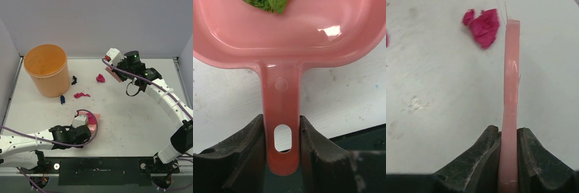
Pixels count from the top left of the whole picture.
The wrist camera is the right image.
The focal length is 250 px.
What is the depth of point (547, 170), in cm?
7.9
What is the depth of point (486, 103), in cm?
40.6
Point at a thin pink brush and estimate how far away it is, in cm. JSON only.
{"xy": [510, 76], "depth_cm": 15.7}
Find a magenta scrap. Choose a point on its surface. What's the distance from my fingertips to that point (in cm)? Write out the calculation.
Where the fingertips would meet: pixel (507, 130), depth ≈ 14.9 cm
Magenta scrap: pixel (482, 26), depth ≈ 39.1 cm
Forward = object depth - fingertip depth = 39.1 - 14.9 = 24.2 cm
Right of the fingertips ≈ -4.4 cm
Down from the fingertips ≈ -13.2 cm
Total distance = sqrt(forward^2 + right^2 + down^2) = sqrt(24.2^2 + (-4.4)^2 + (-13.2)^2) = 27.9 cm
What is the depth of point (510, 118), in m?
0.132
